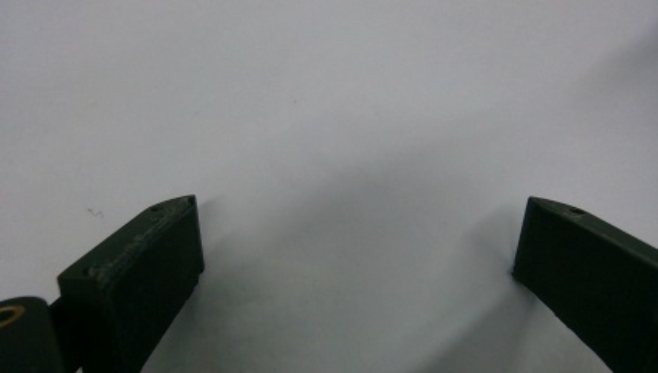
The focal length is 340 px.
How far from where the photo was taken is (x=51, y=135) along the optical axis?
4.87 inches

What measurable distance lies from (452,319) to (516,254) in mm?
27

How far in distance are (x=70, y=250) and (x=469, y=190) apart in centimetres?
12.9

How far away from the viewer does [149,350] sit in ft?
0.22

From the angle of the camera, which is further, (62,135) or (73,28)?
(73,28)

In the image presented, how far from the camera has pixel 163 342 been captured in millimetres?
93

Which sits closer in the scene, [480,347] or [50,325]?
[50,325]

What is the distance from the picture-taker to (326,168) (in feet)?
0.38

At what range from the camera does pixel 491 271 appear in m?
0.10

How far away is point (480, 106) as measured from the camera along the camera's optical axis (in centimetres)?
12.7

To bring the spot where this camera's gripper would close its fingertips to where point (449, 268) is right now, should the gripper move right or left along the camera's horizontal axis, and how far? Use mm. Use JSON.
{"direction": "right", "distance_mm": 26}

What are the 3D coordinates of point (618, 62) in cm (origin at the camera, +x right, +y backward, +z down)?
(11.7, -13.5, -5.0)

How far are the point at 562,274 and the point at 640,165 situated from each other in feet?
0.24

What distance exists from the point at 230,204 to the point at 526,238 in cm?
8.6

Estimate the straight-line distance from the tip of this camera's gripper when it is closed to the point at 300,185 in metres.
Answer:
0.02

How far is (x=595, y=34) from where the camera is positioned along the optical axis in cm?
14.3

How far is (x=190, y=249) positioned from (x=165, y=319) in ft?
0.05

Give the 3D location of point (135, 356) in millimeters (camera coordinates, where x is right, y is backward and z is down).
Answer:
(-36, -62, 32)

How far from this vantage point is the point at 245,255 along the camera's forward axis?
0.339 feet

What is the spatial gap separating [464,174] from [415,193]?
1.9 centimetres

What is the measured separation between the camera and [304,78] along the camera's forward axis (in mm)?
134

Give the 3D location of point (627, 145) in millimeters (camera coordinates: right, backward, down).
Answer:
(106, -118, -15)

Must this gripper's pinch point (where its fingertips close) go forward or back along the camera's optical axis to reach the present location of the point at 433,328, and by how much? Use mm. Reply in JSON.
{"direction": "back", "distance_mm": 20}

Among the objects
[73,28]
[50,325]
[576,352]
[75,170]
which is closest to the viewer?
[50,325]

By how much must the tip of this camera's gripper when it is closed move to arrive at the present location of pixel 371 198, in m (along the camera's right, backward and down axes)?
(0.004, 0.002, -0.004)

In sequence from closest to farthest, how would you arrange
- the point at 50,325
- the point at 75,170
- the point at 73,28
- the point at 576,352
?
the point at 50,325 < the point at 576,352 < the point at 75,170 < the point at 73,28

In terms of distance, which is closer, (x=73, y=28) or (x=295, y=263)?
(x=295, y=263)
